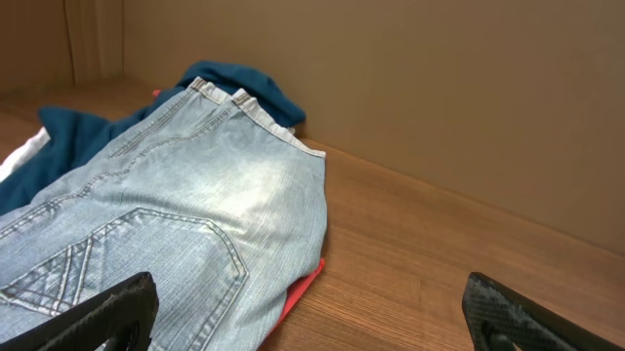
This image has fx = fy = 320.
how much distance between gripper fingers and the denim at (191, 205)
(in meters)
0.222 meters.

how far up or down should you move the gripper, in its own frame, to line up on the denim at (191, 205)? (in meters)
Down by 0.078 meters.

